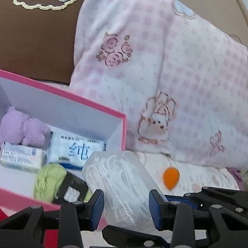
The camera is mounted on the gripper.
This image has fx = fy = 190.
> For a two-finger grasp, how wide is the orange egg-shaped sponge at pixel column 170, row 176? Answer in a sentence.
That'd be about 4.3cm.
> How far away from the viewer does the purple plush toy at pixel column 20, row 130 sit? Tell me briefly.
Close to 28.7cm.
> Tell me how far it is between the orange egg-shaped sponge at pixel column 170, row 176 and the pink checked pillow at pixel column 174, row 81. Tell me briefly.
Looks like 20.4cm.
